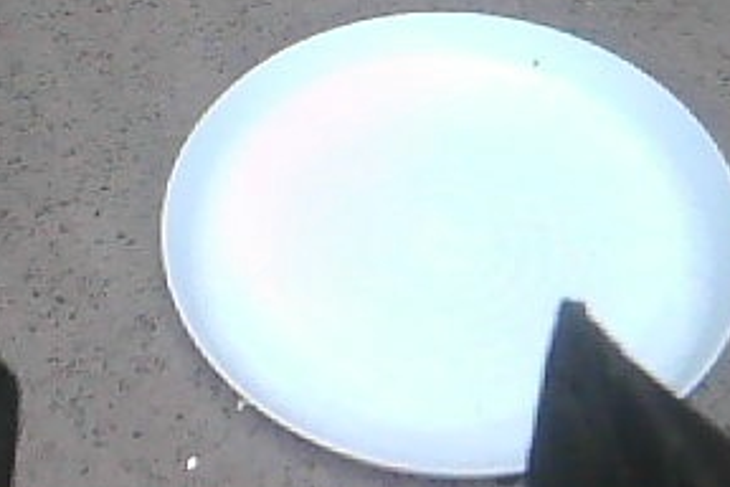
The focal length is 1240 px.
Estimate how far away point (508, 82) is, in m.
0.447
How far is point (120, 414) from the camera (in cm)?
37.7
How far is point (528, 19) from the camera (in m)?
0.478
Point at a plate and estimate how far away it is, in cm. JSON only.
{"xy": [399, 194], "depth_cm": 42.1}
